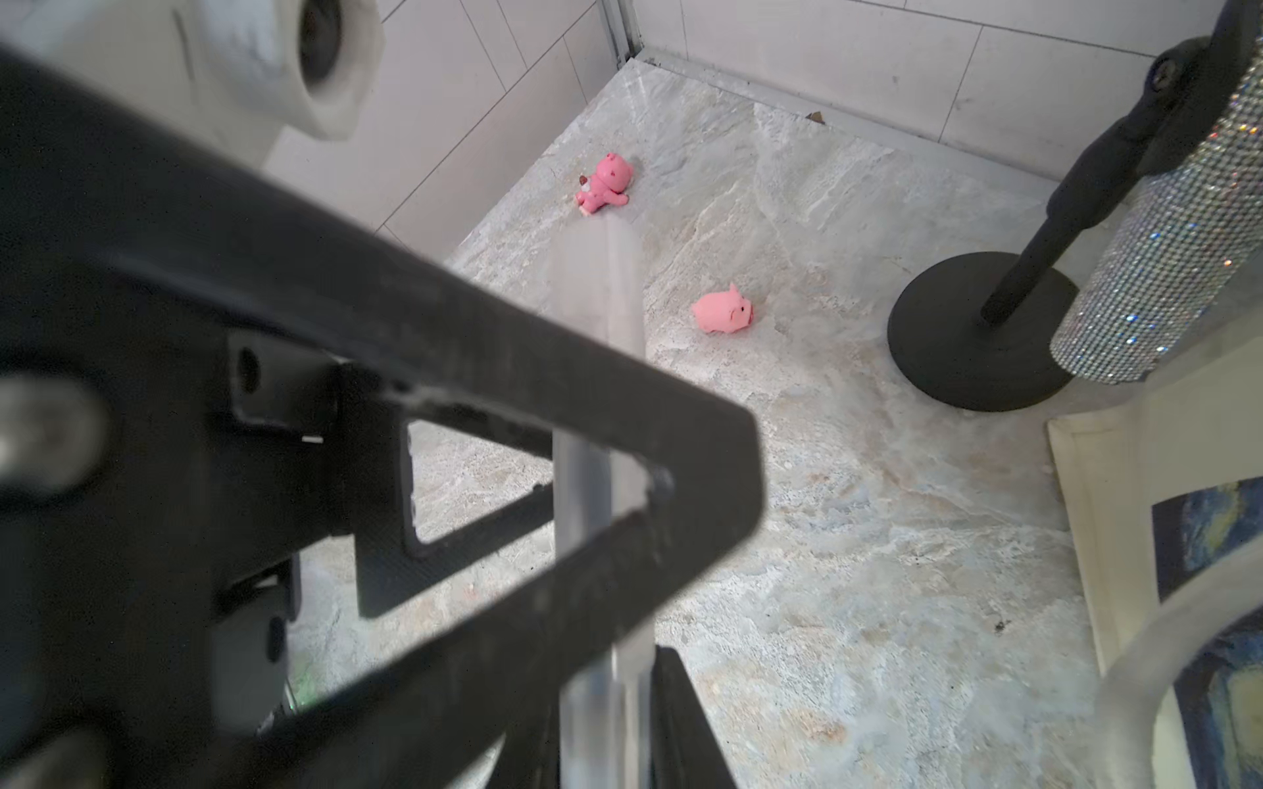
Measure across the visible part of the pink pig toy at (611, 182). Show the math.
Physical size ≈ 6.8 cm
Edge pixels: (580, 209), (631, 167)
Size in the image = √((631 - 580)² + (209 - 167)²) = 66 px
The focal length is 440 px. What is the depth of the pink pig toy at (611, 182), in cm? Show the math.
Depth = focal length × physical size / size in the image = 440 × 6.8 / 66 = 45.3 cm
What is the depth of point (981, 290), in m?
0.314
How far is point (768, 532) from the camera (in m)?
0.324
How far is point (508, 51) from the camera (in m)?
0.517
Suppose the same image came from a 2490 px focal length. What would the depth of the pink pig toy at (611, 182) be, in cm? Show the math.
Depth = focal length × physical size / size in the image = 2490 × 6.8 / 66 = 256.5 cm
